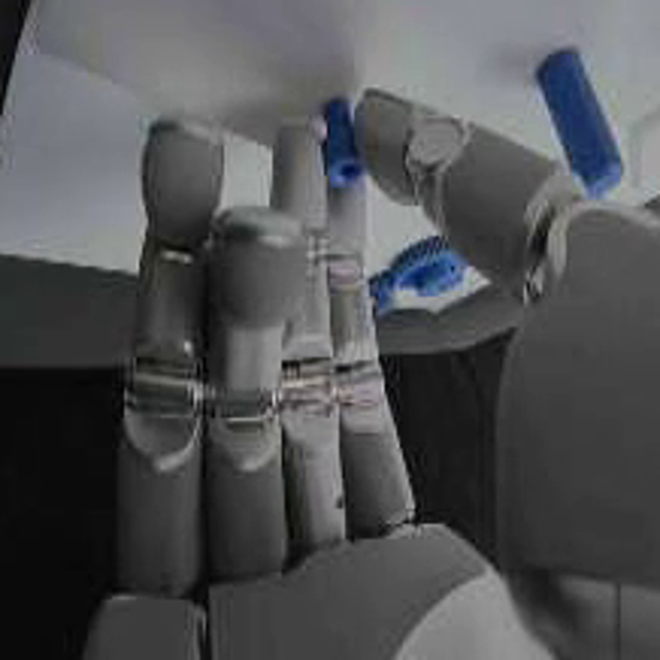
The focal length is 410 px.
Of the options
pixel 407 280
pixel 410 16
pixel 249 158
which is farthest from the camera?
pixel 407 280

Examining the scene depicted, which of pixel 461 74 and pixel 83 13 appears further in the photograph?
pixel 461 74

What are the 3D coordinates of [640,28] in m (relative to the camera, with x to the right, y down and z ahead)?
(0.109, -0.089, 0.102)

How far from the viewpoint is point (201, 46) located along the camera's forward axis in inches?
3.72

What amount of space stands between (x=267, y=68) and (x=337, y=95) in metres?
0.025

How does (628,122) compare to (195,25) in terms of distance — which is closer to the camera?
(195,25)

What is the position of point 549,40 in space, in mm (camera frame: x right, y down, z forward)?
(71, -78, 108)

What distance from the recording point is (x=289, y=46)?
101 millimetres

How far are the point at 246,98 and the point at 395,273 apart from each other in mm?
162

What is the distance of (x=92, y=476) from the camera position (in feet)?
0.970

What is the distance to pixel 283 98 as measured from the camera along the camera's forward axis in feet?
0.385

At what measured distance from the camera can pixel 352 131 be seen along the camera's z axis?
109mm

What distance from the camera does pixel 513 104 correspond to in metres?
0.137

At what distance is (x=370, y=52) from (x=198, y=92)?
2.00 inches

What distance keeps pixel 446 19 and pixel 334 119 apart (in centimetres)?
4.0

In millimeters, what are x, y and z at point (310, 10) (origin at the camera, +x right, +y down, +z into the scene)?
(-7, -65, 92)

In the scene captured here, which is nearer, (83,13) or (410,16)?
(83,13)

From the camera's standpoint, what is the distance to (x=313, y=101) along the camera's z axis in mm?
121

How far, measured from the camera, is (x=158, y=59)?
9.4 cm

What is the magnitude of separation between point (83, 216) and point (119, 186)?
0.022m

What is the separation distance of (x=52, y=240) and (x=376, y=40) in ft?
0.453

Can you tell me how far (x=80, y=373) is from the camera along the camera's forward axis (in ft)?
1.069

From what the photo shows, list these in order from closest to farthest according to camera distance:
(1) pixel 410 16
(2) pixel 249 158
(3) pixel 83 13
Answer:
(3) pixel 83 13, (1) pixel 410 16, (2) pixel 249 158
